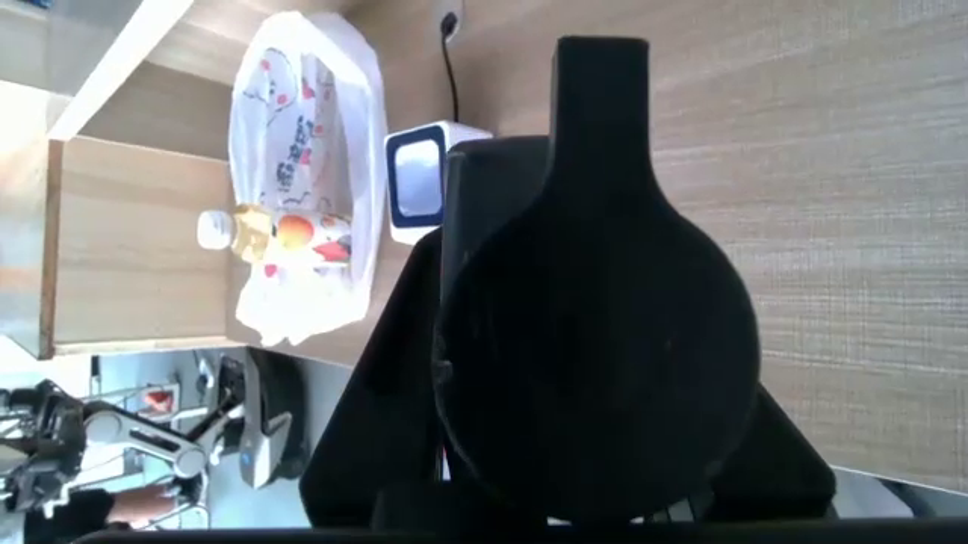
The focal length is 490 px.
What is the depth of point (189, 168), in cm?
86.1
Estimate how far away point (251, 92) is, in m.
0.574
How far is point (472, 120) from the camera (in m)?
0.496
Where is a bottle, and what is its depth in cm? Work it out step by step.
Pixel: (294, 239)
Edge pixels: (197, 231), (349, 239)
Span in pixels = √((349 − 197)² + (239 − 231)²) = 152 px
True span ≈ 16.1 cm
Distance = focal length × true span / span in pixels = 490 × 16.1 / 152 = 51.9 cm
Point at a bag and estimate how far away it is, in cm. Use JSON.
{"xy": [307, 121], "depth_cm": 60.9}
